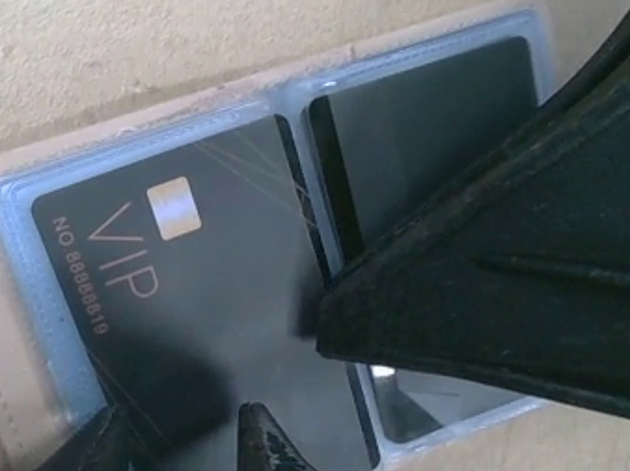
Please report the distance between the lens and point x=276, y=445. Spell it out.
one hundred thirteen millimetres
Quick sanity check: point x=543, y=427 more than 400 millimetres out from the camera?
no
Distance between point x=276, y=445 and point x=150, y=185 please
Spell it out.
sixty-three millimetres
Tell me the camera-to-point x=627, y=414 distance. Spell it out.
one hundred thirty millimetres
